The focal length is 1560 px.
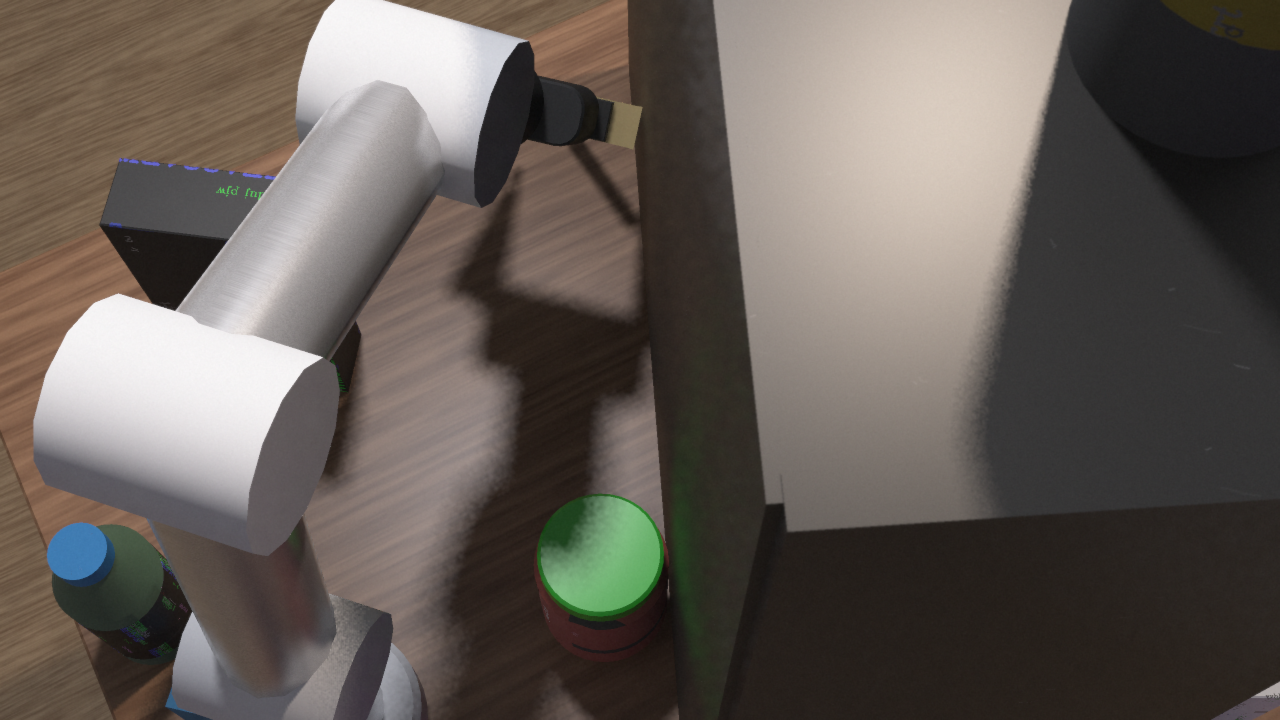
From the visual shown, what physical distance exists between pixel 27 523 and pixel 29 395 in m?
0.96

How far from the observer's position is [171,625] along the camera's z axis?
0.87 m

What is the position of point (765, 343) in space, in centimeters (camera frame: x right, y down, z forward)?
(2.6, -0.3, 31.9)

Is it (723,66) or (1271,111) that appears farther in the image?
(723,66)

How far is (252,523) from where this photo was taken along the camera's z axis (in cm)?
52.6

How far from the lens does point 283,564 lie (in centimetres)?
61.5

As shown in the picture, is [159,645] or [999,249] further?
[159,645]

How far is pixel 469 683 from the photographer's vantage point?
0.90 meters

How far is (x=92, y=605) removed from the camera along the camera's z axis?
0.81 m

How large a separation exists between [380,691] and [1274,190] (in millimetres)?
631

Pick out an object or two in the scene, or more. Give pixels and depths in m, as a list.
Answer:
- jar (602,577): 0.819 m

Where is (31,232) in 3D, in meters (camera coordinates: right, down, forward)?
(-0.781, -0.164, 2.005)

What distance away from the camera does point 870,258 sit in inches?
12.87

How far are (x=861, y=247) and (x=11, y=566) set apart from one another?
1715mm

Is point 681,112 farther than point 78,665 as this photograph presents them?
No

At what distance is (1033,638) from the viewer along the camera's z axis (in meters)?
0.41

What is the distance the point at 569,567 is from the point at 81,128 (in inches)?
58.61

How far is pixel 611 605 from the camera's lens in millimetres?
813
